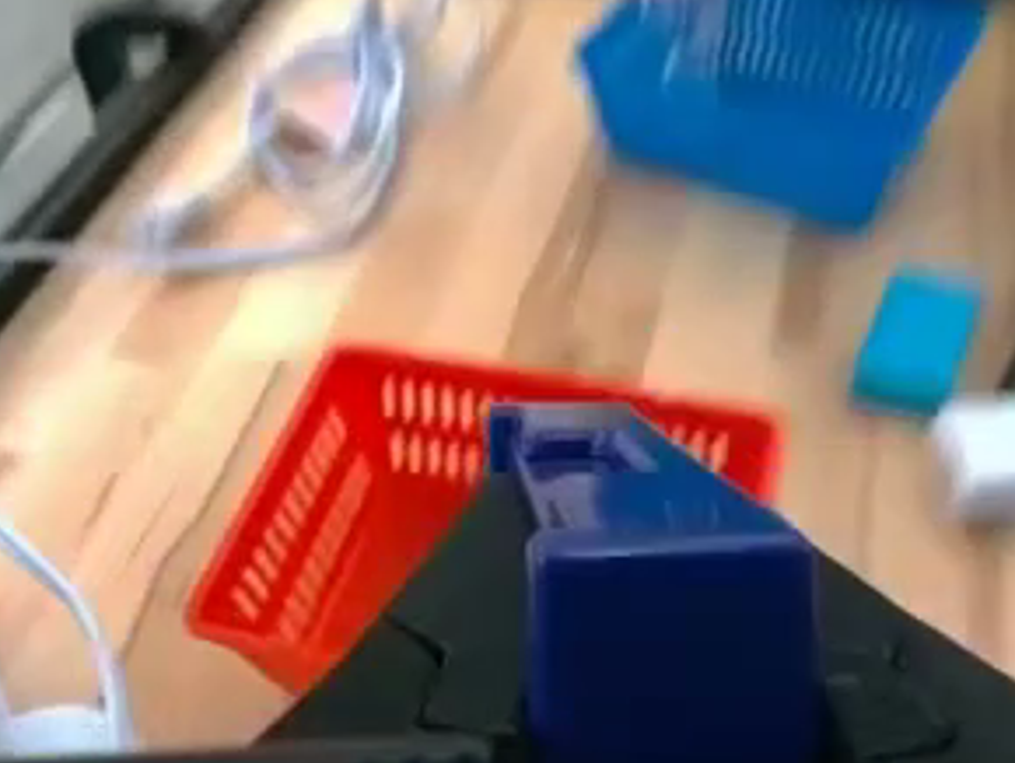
[INFO] width of the small blue block seen at (925, 313) in scene: 1.4 inches
